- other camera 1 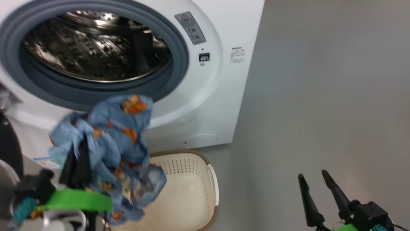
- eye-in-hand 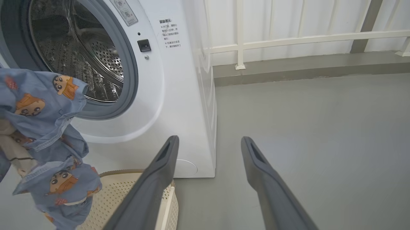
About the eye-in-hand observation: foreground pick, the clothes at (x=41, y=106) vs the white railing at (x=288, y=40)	The clothes.
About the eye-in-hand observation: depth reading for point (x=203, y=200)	49 cm.
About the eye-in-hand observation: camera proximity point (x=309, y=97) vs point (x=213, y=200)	Point (x=213, y=200).
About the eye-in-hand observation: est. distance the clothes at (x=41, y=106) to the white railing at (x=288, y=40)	118 cm.
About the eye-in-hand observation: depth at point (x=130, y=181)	48 cm.
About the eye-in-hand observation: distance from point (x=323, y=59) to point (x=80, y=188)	140 cm.
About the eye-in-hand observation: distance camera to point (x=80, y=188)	29 cm.
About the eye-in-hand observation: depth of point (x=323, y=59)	106 cm.
